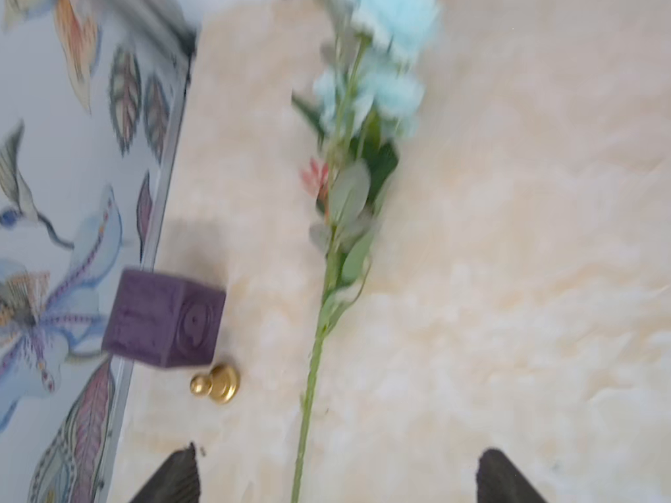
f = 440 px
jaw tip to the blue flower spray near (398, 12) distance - 22.8 cm
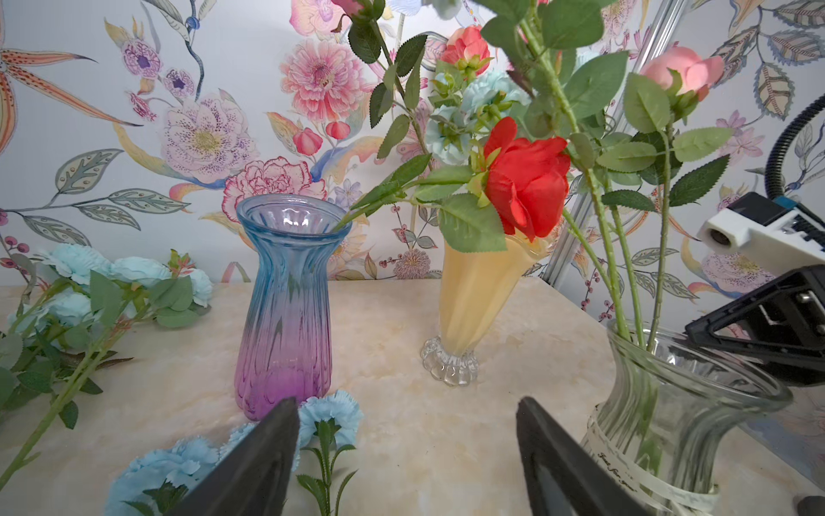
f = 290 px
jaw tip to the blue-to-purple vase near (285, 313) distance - 21.0 cm
